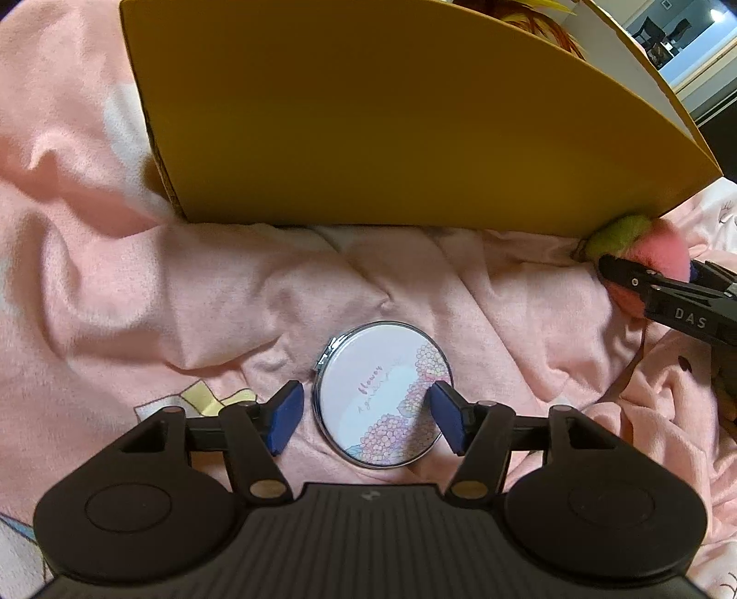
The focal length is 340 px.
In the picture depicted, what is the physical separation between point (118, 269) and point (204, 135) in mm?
66

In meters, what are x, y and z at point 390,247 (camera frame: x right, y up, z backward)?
(0.011, 0.032, -0.180)

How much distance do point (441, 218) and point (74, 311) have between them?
0.172 m

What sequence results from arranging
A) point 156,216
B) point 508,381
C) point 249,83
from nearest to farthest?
point 249,83 → point 156,216 → point 508,381

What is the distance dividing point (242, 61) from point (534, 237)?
7.86 inches

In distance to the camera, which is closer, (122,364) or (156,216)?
(122,364)

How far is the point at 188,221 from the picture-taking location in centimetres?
14.0

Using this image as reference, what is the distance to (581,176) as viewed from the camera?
132mm

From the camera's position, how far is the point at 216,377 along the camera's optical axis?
0.476ft

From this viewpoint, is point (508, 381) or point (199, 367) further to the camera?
point (508, 381)

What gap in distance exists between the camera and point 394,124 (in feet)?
0.328

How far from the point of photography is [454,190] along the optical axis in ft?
0.477

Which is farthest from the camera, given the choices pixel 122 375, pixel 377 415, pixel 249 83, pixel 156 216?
pixel 377 415

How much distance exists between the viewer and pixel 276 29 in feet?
0.195

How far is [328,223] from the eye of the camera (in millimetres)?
165

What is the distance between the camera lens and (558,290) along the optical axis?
20.5cm

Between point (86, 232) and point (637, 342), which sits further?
point (637, 342)

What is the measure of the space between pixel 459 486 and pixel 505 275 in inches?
6.46

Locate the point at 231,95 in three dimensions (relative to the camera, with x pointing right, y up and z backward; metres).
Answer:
(-0.039, 0.060, -0.078)

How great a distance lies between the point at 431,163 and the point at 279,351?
10.6 centimetres

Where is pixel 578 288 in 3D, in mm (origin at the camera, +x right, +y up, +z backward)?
(139, 13, -200)

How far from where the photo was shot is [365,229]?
0.177 metres

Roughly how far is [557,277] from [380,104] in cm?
17.3
